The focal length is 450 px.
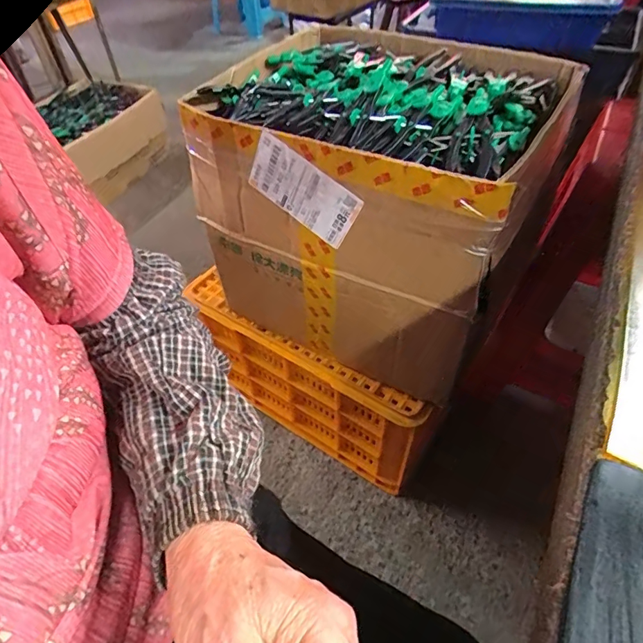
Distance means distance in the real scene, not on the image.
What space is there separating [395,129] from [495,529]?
2.215ft

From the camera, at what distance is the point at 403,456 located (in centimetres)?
70.8

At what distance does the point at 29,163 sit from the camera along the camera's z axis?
0.20 m

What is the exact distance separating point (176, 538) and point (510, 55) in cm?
68.8

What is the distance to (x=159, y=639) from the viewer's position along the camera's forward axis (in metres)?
0.27

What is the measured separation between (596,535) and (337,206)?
0.39 m

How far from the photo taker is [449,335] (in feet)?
1.82

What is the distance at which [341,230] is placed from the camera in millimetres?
501

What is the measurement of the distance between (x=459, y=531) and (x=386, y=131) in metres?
0.67

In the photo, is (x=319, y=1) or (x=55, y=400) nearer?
(x=55, y=400)

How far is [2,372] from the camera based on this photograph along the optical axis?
0.594 feet

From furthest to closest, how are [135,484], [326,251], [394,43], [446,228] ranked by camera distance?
[394,43] > [326,251] > [446,228] > [135,484]

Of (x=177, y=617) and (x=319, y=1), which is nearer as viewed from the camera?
(x=177, y=617)

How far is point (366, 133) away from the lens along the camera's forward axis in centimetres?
49.5

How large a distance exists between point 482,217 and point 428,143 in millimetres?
121

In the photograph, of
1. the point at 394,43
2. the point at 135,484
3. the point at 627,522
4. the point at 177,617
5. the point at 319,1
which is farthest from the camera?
the point at 319,1

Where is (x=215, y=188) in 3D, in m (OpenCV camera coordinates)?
(-0.136, -0.171, 0.572)

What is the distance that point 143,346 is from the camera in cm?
29.0

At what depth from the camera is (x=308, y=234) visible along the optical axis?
0.53 metres

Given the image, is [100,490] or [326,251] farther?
[326,251]

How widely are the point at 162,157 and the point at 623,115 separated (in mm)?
1609

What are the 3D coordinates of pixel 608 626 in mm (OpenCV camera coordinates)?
(92, 98, 144)

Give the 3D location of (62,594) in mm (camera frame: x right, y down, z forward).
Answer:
(-118, 125, 205)
